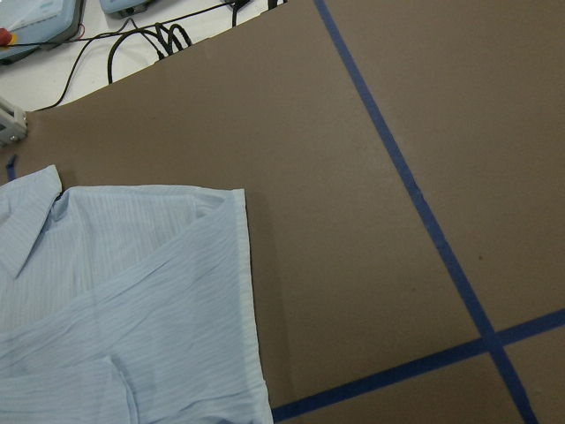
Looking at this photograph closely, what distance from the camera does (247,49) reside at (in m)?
0.454

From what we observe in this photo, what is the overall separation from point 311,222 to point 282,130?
0.103 m

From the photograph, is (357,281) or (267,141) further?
(267,141)

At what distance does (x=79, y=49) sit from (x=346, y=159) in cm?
57.5

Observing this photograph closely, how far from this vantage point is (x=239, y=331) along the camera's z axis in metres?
0.323

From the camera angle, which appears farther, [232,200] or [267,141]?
[267,141]

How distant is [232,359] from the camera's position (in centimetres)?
31.6

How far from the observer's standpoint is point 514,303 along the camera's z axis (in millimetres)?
289

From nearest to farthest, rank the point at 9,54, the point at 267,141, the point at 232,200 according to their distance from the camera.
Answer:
the point at 232,200
the point at 267,141
the point at 9,54

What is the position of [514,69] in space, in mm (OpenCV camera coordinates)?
(204, -125, 360)

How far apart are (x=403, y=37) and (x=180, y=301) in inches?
13.00

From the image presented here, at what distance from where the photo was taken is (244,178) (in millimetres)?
390

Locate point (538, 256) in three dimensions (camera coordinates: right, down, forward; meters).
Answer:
(0.185, 0.033, 0.297)

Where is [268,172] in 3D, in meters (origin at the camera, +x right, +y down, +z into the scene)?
(-0.014, -0.036, 0.385)

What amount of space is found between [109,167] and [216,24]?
1.045ft

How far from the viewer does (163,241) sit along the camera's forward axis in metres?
0.385

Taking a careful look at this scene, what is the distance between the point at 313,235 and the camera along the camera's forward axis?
34.9 cm

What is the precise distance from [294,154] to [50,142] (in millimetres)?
298

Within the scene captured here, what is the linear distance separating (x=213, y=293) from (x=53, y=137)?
0.294 meters

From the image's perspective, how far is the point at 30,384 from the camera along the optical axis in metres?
0.361

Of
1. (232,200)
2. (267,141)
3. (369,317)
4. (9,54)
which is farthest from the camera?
(9,54)

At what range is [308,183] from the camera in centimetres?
37.0

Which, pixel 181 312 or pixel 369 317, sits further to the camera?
pixel 181 312
